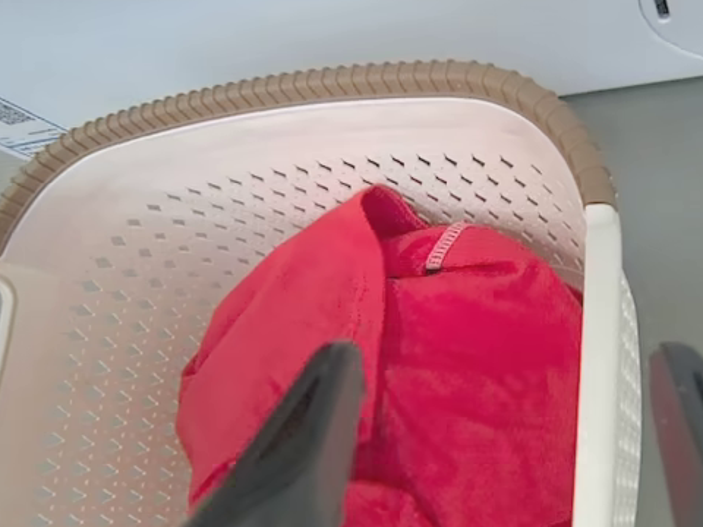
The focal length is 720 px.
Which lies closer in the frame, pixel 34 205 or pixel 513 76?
pixel 513 76

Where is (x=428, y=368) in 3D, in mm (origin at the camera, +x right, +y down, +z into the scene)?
(30, 41, 278)

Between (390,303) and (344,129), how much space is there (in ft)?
0.230

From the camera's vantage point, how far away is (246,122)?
283 millimetres

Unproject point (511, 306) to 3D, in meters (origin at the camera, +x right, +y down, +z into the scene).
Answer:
(0.062, 0.017, 0.269)

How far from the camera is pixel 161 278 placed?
36.7 centimetres

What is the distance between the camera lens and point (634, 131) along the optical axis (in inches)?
11.92

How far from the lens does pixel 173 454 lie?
38.1 cm

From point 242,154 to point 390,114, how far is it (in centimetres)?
7.1

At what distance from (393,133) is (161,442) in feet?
0.677

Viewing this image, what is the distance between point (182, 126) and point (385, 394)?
0.131 m

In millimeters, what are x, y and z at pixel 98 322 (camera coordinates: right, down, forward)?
(-114, 28, 360)

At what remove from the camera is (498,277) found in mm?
272

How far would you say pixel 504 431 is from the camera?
26.4 cm

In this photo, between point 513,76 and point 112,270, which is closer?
point 513,76

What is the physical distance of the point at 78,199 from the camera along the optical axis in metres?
0.333

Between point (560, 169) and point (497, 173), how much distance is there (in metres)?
0.043

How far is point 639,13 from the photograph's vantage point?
25.1cm

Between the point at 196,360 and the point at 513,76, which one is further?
the point at 196,360

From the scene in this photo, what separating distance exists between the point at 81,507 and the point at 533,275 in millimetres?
228

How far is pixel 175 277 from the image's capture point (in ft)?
1.215
